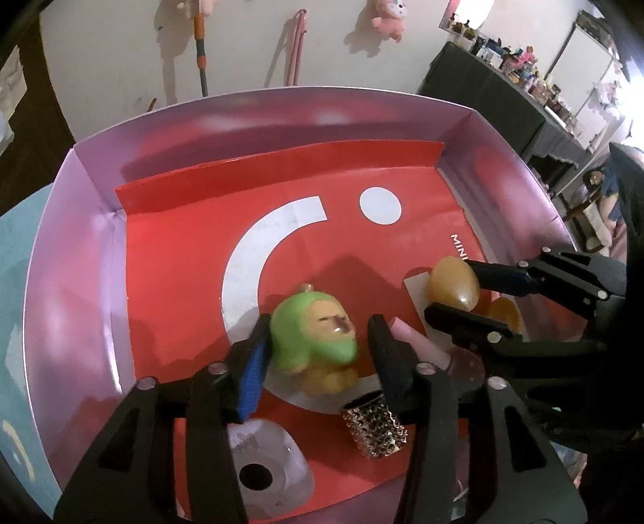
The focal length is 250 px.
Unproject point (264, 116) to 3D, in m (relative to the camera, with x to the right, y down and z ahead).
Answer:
(-0.033, -0.083, 0.128)

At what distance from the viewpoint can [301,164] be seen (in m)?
0.159

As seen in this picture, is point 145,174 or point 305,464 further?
point 145,174

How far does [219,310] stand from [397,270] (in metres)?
0.111

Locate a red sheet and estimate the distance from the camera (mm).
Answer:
(181,250), 134 mm

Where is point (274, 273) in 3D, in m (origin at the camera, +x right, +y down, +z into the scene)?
(-0.026, 0.009, 0.140)

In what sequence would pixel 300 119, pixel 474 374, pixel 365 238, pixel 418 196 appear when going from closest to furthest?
1. pixel 474 374
2. pixel 300 119
3. pixel 365 238
4. pixel 418 196

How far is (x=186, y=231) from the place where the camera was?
0.456ft

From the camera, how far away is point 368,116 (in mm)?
152

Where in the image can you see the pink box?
(73, 262)

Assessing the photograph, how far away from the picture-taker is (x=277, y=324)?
0.097 metres

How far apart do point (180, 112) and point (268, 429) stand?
163 mm

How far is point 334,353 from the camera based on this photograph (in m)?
0.091

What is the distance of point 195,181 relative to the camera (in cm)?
13.7

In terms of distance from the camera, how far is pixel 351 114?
0.147m

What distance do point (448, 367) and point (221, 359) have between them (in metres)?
0.121

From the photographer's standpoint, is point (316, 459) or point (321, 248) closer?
point (316, 459)

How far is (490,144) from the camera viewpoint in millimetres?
166

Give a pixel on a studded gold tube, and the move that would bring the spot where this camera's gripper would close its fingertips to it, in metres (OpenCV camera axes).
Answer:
(376, 427), offset (0.025, 0.040, -0.041)

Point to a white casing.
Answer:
(266,472)

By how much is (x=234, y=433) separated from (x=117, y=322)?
9.3cm
